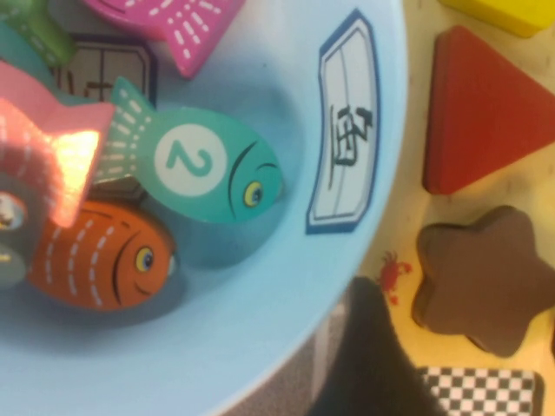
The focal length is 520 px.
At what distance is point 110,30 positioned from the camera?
0.386 feet

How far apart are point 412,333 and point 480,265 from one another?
0.023m

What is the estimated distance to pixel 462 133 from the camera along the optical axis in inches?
4.57

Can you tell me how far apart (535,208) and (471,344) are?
3.5 cm

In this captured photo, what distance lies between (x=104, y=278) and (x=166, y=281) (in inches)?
0.51

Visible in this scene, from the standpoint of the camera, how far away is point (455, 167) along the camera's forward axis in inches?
4.60

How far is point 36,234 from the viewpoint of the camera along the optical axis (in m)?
0.092

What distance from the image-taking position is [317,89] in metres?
0.109

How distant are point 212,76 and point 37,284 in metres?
0.059

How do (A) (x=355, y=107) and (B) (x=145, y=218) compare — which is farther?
(B) (x=145, y=218)

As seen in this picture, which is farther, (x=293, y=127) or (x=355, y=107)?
(x=293, y=127)

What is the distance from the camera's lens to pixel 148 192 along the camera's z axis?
0.359 ft

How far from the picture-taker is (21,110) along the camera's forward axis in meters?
0.089

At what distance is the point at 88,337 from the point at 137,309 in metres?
0.012

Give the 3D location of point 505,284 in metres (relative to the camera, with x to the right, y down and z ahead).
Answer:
(0.051, 0.017, 0.119)

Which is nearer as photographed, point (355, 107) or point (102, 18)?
point (355, 107)

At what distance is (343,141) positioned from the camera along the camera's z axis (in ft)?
0.317

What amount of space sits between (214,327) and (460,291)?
0.184 feet

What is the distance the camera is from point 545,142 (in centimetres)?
11.8

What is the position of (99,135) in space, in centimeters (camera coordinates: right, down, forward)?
(-3.1, -1.3, 9.2)

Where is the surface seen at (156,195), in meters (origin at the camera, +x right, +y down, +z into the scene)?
(-0.025, -0.003, 0.110)
